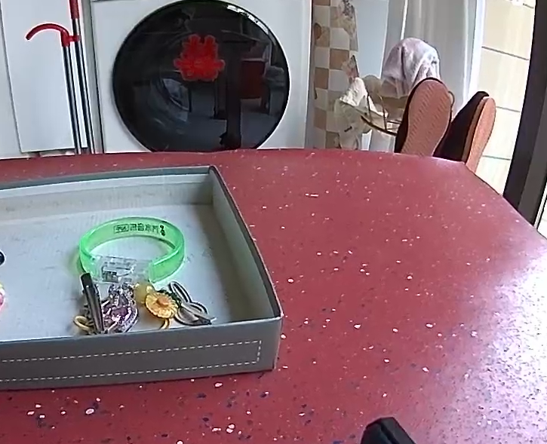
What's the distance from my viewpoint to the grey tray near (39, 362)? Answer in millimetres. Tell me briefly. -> Seen from the camera, the grey tray near (39, 362) lies at a depth of 198 mm.
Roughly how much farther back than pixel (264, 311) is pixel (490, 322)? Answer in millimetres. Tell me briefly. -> Measured from the camera, pixel (490, 322) sits behind pixel (264, 311) by 48 mm.
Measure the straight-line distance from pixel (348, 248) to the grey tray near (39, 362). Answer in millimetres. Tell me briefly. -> From pixel (348, 248) to the grey tray near (39, 362) it is 249 mm.
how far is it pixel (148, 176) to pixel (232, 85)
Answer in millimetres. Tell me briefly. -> The real-world distance between pixel (148, 176) and pixel (232, 85) is approximately 963 mm.
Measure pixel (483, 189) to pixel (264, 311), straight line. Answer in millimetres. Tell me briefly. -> The real-world distance between pixel (483, 189) and pixel (264, 311) is approximately 383 mm.
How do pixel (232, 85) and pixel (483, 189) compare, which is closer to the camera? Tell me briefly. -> For pixel (232, 85) versus pixel (483, 189), closer to the camera is pixel (483, 189).
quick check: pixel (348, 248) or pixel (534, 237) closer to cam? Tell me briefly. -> Looking at pixel (348, 248) and pixel (534, 237), the camera sits closer to pixel (348, 248).
